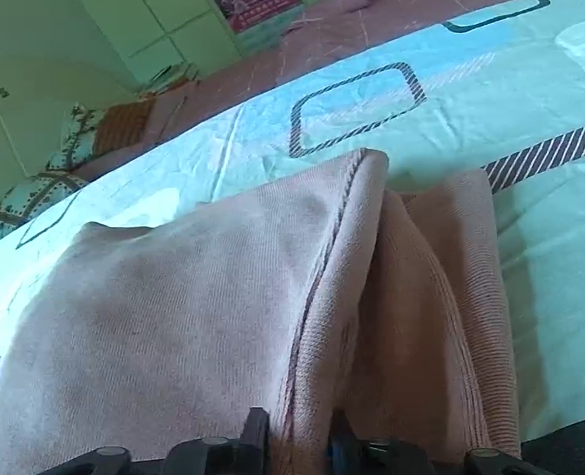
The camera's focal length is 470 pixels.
* **estimated depth of point (122, 152) (millimetres):** 1601
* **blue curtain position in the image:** no blue curtain in view
* **pink garment (x, y):** (197, 312)
* **point (385, 408) depth (from camera) (millimetres):** 132
